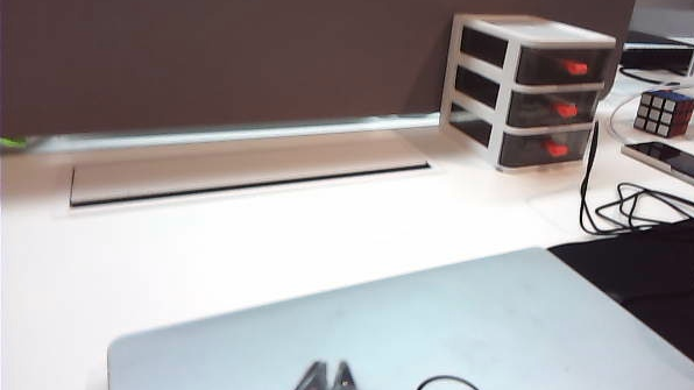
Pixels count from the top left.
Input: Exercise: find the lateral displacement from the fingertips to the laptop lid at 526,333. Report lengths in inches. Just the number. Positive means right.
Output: +3.9
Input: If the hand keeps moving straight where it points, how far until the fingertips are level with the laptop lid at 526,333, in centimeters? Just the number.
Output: 18.2
